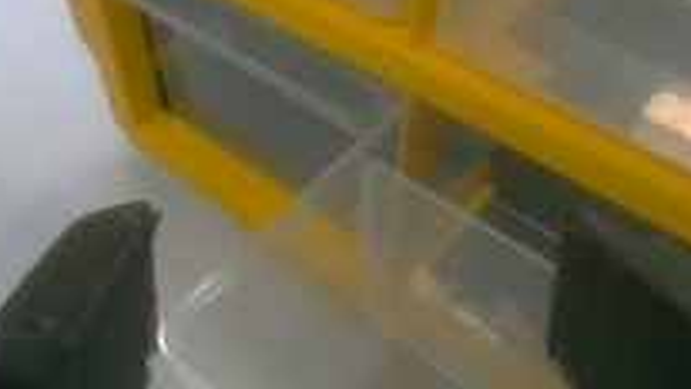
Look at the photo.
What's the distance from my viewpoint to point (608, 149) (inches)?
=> 6.2 in.
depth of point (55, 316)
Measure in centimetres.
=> 6.8 cm.
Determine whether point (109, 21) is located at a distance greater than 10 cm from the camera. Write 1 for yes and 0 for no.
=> 1
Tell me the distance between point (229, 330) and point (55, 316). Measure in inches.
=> 3.9 in.
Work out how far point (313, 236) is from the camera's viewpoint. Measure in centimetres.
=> 18.1 cm.
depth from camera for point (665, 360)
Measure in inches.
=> 3.1 in.
